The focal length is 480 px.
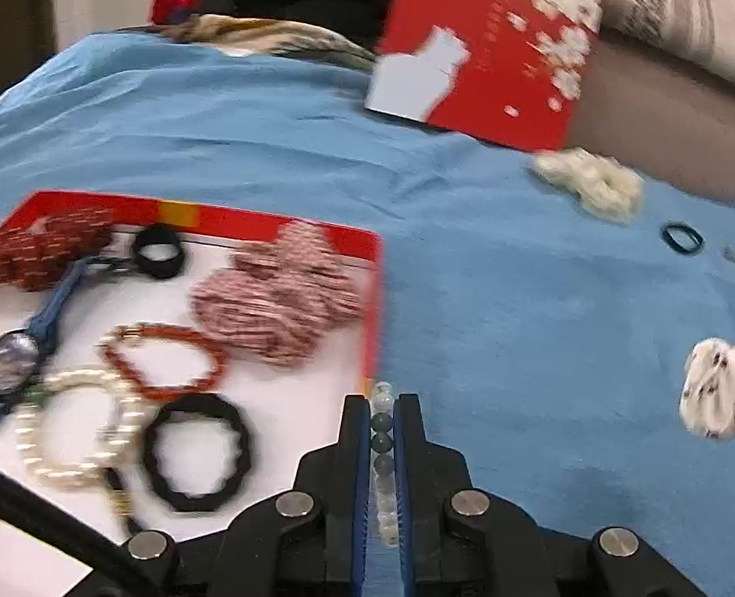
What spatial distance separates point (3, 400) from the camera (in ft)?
0.622

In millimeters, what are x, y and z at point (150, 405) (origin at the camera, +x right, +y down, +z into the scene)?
(-104, 52, 209)

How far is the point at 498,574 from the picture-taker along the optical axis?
0.061m

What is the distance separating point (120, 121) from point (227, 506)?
43.5 centimetres

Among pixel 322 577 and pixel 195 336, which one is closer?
pixel 322 577

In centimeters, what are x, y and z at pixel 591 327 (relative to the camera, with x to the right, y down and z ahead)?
(16.1, 2.2, 31.6)

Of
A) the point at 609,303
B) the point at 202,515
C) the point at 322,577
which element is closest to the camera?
the point at 322,577

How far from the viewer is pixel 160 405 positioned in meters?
0.209

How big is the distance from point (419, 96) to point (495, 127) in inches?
3.74

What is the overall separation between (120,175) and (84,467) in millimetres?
282

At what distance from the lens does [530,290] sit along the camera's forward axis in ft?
1.092

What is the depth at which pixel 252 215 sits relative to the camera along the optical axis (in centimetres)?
30.5

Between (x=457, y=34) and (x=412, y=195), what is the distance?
0.741 feet

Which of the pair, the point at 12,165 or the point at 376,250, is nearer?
the point at 376,250

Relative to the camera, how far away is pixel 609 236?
413 mm

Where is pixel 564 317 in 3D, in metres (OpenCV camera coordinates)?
(0.140, 0.014, 0.319)

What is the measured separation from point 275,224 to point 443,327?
0.128 m

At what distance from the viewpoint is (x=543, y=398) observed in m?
0.267

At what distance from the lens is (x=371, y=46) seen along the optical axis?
2.043ft

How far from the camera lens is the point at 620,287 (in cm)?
35.3

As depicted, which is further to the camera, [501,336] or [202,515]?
[501,336]

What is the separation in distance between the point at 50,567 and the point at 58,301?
14.5 centimetres

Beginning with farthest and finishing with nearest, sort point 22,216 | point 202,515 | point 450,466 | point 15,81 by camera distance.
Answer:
point 15,81 → point 22,216 → point 202,515 → point 450,466
